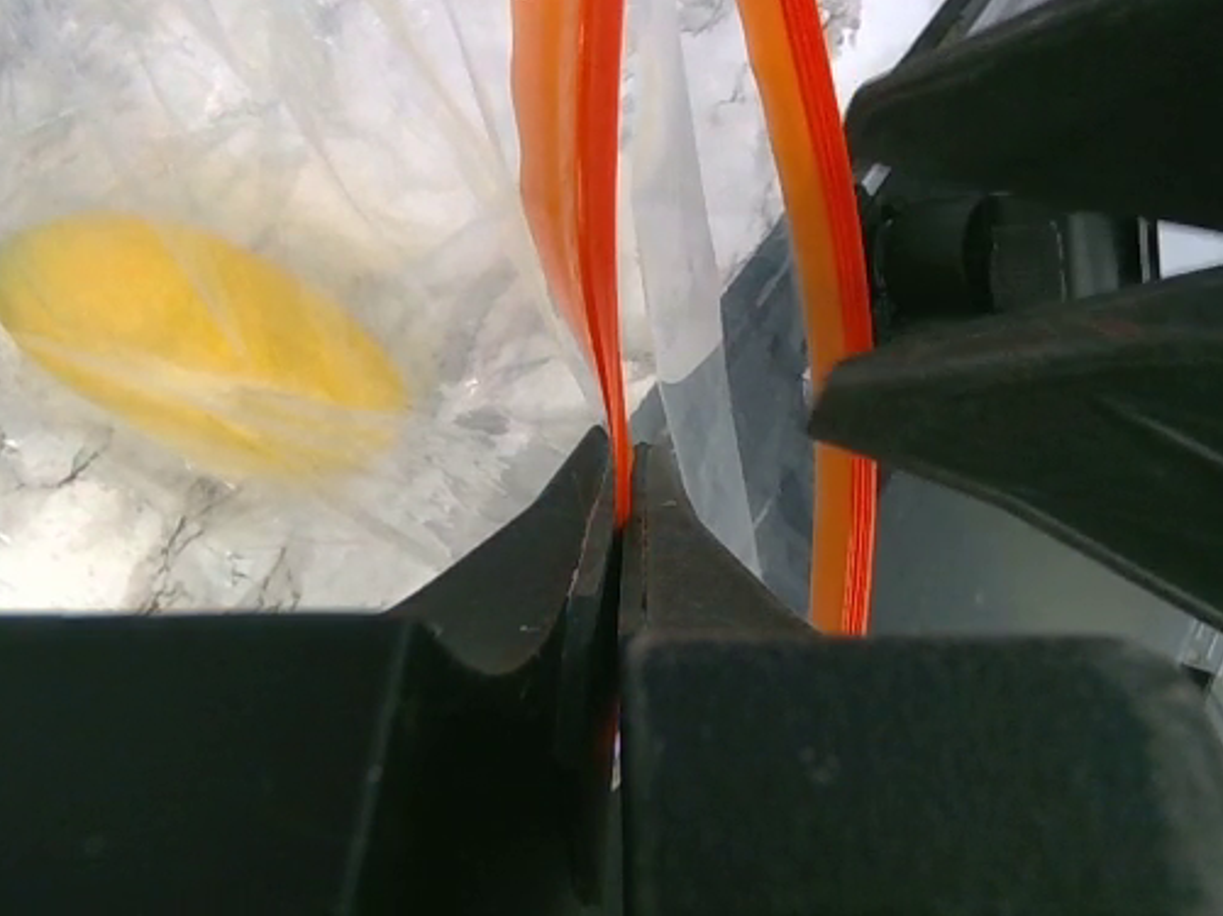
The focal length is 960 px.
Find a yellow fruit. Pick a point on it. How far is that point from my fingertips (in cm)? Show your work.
Where the fingertips would meet: at (622, 464), depth: about 14.9 cm
Yellow fruit: at (172, 326), depth: about 30.7 cm
Ahead = object depth - fingertip depth = 30.7 - 14.9 = 15.8 cm
Right of the fingertips: about -15.2 cm
Down from the fingertips: about -2.5 cm
Total distance = sqrt(ahead^2 + right^2 + down^2) = sqrt(15.8^2 + (-15.2)^2 + (-2.5)^2) = 22.1 cm
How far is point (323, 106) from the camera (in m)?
0.33
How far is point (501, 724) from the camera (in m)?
0.04
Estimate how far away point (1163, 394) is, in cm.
10.4
